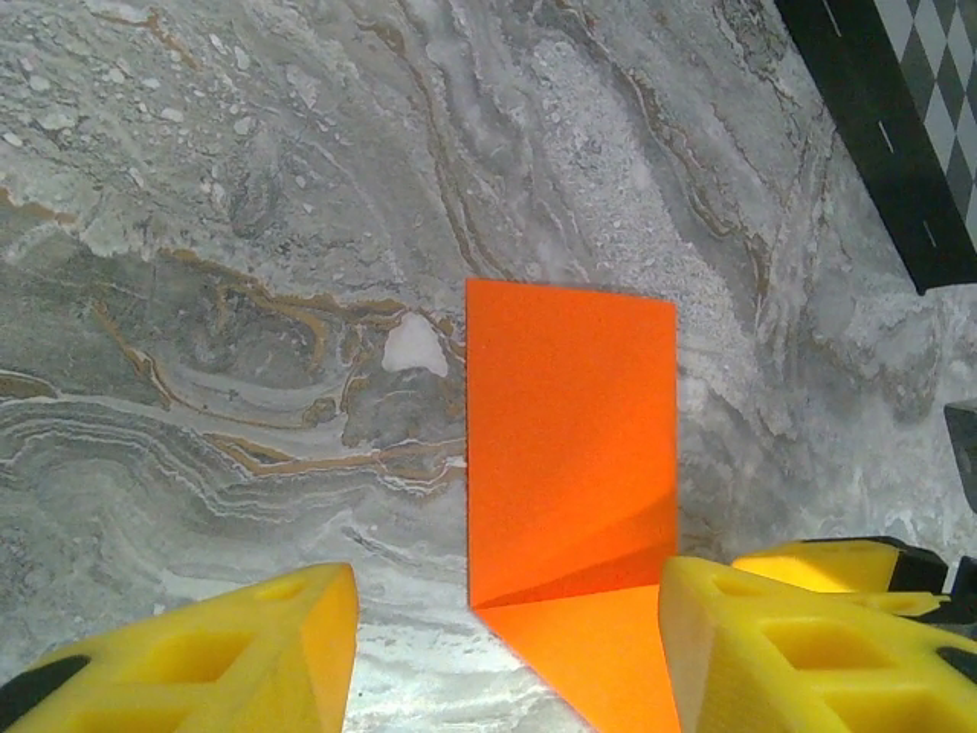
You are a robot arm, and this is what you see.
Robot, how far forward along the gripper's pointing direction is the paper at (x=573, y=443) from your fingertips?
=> 11.0 centimeters
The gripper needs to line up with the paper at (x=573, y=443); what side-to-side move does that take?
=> right 2.4 centimeters
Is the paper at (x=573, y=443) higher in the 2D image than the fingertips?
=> yes
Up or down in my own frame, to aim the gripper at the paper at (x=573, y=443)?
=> down
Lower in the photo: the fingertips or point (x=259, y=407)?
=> the fingertips
